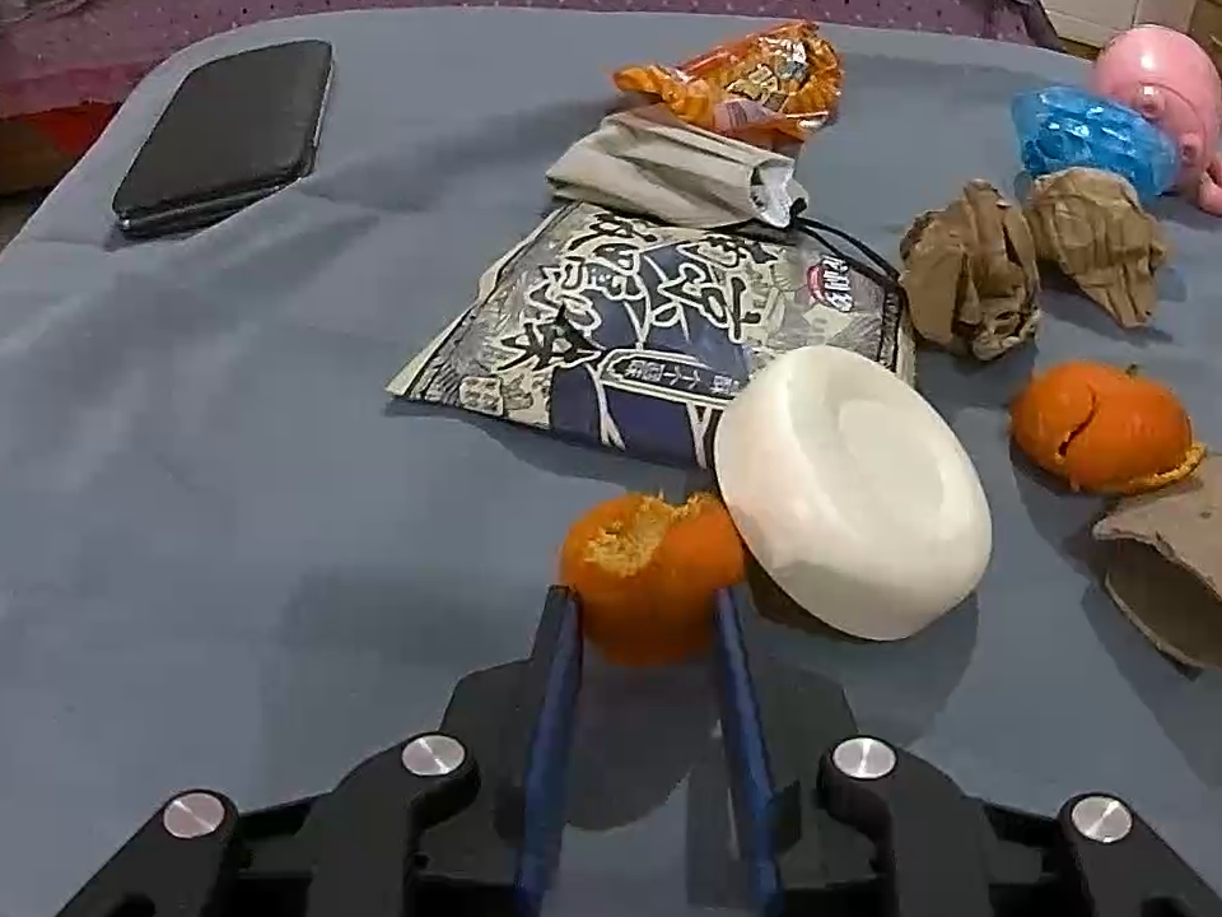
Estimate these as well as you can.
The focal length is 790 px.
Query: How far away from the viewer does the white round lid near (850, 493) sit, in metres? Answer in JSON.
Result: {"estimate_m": 0.133}
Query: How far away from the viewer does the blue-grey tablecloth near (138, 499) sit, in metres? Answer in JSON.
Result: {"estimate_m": 0.157}
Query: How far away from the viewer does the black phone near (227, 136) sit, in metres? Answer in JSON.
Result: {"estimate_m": 0.269}
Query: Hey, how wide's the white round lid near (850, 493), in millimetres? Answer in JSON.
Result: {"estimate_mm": 57}
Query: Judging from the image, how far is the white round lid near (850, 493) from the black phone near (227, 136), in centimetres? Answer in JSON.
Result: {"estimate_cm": 27.5}
